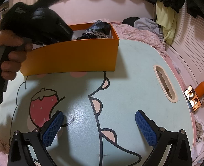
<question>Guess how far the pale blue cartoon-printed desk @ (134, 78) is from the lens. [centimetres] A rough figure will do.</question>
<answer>15 centimetres.</answer>
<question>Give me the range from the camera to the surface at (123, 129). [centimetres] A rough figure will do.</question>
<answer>10 centimetres.</answer>
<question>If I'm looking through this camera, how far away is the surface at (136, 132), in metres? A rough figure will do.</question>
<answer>0.09 metres.</answer>
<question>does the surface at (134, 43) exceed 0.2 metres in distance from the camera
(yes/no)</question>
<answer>Yes.</answer>
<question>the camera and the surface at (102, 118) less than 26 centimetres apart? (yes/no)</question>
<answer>Yes.</answer>
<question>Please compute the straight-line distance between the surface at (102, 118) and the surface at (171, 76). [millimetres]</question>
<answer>196 millimetres.</answer>
